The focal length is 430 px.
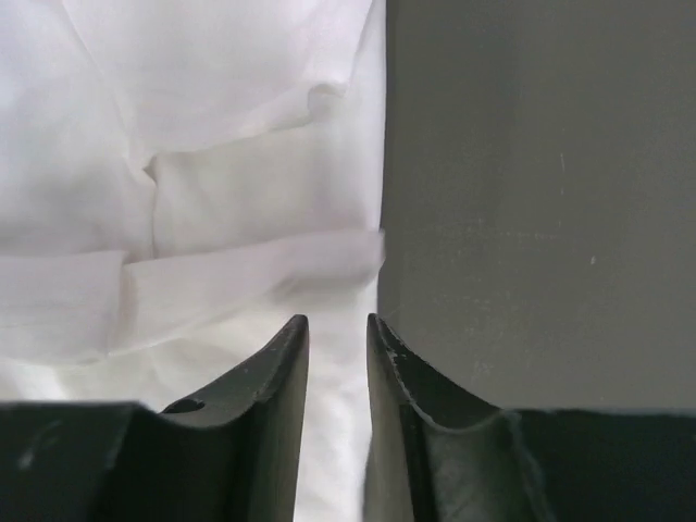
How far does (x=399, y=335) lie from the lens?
206mm

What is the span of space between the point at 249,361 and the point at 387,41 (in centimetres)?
14.6

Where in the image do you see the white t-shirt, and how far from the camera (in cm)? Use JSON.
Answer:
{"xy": [196, 196], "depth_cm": 18.2}

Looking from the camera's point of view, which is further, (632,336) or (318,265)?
(632,336)

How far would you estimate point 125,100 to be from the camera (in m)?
0.180

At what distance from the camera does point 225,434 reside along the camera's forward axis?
0.045m

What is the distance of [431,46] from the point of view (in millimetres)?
178

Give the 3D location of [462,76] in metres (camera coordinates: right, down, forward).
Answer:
(0.049, -0.080, 0.180)

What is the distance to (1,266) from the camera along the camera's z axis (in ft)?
0.561

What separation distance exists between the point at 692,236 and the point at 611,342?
0.195 ft

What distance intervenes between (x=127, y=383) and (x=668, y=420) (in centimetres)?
21.4

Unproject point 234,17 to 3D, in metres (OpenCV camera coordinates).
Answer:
(-0.046, -0.099, 0.170)

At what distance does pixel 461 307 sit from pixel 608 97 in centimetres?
11.1

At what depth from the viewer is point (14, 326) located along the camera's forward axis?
0.546ft

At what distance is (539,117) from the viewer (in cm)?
18.3

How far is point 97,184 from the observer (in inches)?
7.48

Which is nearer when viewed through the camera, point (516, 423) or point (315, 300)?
point (516, 423)

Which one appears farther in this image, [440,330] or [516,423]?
[440,330]
